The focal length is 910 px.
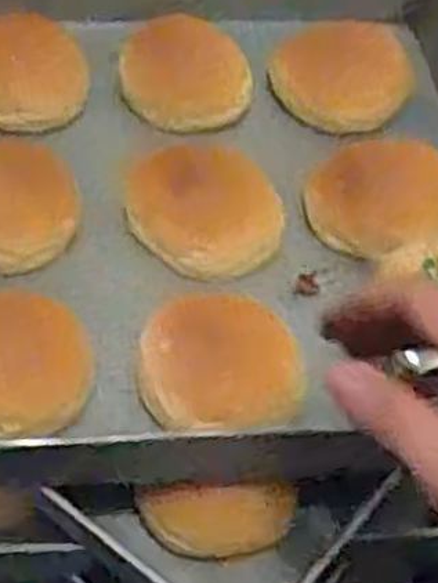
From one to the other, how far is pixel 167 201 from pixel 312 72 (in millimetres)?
170

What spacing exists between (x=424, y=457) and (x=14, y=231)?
30.8cm

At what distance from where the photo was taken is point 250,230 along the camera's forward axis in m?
0.606

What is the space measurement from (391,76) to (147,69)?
18.4 centimetres

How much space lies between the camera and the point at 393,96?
0.707 m

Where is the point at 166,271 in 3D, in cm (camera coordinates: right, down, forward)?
(-3.5, -1.3, 59.6)

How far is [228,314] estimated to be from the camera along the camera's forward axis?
0.534 meters

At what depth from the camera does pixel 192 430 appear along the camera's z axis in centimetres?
48.6

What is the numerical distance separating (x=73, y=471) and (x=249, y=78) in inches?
12.59

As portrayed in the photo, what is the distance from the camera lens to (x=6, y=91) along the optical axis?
64.9cm

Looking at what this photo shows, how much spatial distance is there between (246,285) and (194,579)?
0.189 meters

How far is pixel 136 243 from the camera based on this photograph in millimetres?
600

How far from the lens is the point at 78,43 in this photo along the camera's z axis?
67.5cm

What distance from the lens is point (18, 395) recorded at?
1.652 feet

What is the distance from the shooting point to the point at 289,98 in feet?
2.294

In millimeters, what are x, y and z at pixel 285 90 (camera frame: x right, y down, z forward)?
(48, -149, 698)

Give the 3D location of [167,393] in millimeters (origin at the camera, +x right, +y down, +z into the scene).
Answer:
(-29, 57, 502)

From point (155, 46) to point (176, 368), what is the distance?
0.283 metres
